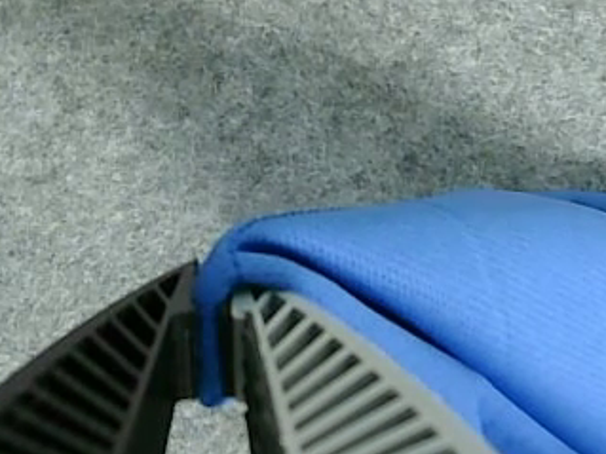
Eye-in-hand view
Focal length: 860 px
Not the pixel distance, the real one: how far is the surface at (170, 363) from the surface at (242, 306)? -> 1.3 cm
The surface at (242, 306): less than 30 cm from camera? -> Yes
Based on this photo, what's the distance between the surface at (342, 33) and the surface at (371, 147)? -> 3.5 cm
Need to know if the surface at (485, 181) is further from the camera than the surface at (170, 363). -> Yes
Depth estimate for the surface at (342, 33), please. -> 25.7 cm
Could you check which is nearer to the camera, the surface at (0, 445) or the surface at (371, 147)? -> The surface at (0, 445)
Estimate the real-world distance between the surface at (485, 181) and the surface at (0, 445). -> 19.8 cm
